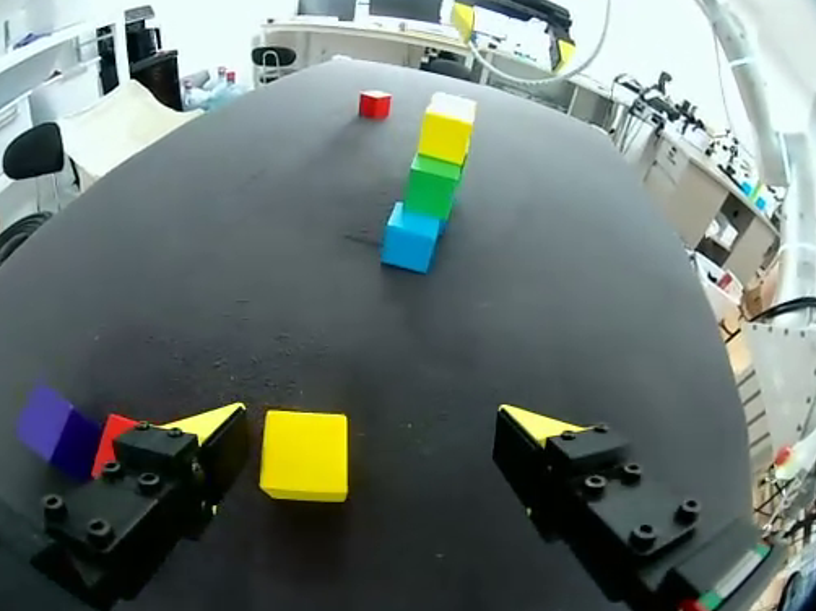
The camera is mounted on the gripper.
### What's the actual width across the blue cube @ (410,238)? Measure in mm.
Close to 31 mm.

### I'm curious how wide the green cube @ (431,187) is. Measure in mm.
Maybe 29 mm.

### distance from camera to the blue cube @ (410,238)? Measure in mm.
Somewhere near 204 mm.

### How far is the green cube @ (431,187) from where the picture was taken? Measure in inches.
I'd say 7.8 in.

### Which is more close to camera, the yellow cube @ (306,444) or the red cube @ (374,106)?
It's the yellow cube.

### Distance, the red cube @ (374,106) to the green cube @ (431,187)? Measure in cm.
It's about 26.5 cm.

